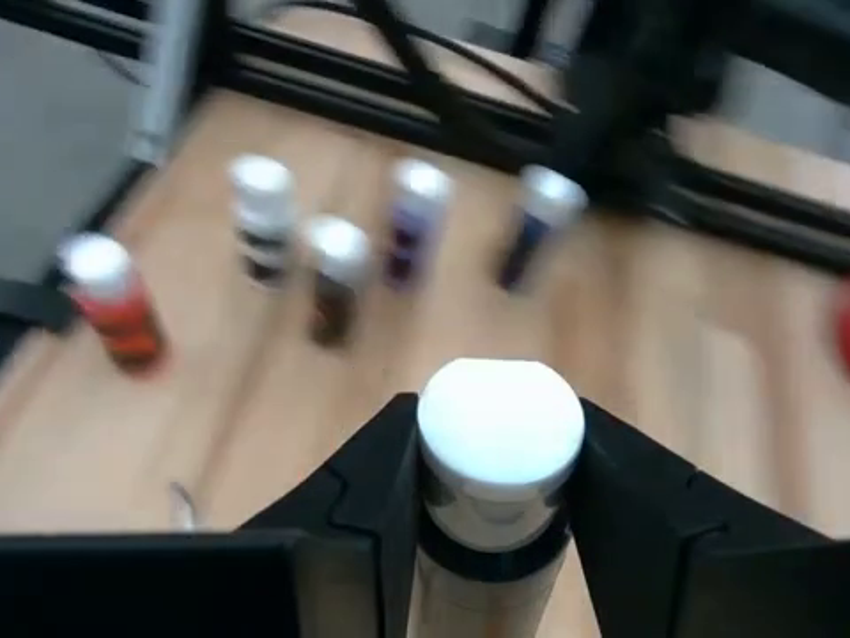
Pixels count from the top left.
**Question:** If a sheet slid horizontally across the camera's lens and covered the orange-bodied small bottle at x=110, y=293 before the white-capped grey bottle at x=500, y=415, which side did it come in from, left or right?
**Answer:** Left

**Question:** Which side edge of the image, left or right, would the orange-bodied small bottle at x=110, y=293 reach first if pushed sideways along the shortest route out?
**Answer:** Left

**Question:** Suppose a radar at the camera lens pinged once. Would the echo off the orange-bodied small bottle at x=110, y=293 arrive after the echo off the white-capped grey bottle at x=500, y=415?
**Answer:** Yes

